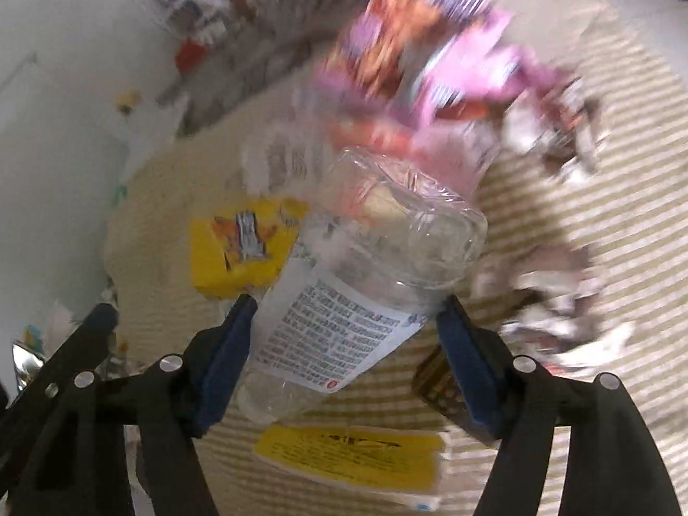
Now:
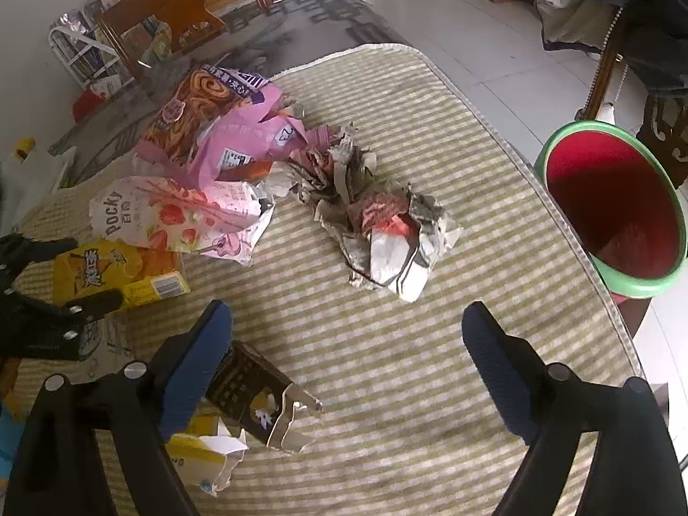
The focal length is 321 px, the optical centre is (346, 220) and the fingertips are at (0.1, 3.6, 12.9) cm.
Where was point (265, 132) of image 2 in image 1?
[492, 66]
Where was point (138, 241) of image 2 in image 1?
[319, 197]
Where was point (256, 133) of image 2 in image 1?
[481, 65]
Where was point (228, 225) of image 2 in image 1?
[445, 181]
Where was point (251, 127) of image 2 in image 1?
[478, 57]
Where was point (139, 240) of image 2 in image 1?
[320, 195]
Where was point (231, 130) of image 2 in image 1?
[456, 60]
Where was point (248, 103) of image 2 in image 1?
[480, 26]
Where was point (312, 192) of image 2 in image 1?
[550, 148]
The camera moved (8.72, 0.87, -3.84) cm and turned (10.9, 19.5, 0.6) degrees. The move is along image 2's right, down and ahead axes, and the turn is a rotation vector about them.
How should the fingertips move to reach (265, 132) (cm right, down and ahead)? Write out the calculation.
Match in image 1: (492, 66)
Lens distortion: too large to triangulate
Depth by eye ≈ 22.1 cm
Right of the camera ≈ -5.9 cm
Down from the camera ≈ -6.3 cm
Offset = (right, down, depth) - fingertips = (-5.9, -6.3, 22.1) - (0.1, 3.6, 12.9) = (-6.0, -9.9, 9.2) cm
Is that point where the fingertips would close? no
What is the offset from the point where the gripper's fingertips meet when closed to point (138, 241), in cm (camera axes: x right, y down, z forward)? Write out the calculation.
Match in image 1: (319, 197)
Lens distortion: too large to triangulate
Depth by eye ≈ 22.5 cm
Right of the camera ≈ -17.2 cm
Down from the camera ≈ 1.8 cm
Offset = (right, down, depth) - fingertips = (-17.2, 1.8, 22.5) - (0.1, 3.6, 12.9) = (-17.3, -1.8, 9.6) cm
Is that point where the fingertips would close? no
